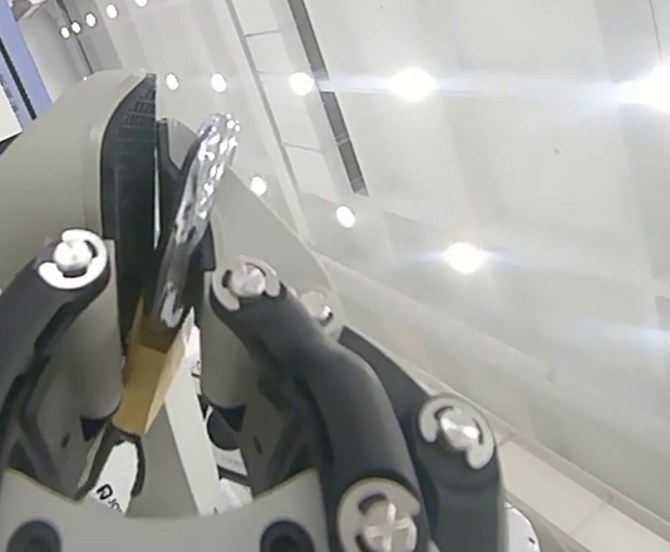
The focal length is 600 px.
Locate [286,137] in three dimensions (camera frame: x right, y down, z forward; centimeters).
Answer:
(-65.1, -200.4, 882.0)

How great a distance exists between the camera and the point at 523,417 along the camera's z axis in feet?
28.644

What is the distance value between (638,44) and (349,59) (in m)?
3.212

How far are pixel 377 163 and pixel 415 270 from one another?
1.552m

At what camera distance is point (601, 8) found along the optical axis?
201.67 inches

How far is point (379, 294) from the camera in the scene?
9.412 m

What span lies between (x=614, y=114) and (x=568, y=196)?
3.305 ft

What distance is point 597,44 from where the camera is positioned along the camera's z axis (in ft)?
17.507

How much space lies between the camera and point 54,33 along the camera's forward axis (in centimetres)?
855.1

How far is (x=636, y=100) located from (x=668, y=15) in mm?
763

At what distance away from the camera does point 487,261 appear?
7.664m

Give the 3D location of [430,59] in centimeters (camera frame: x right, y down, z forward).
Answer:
(106.2, -229.1, 652.4)

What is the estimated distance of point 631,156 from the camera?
5739 mm

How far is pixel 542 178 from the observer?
650.3 centimetres

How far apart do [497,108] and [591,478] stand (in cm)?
462.9

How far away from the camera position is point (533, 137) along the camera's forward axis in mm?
6297

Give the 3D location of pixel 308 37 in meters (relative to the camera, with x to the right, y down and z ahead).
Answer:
(-0.265, -3.074, 7.598)
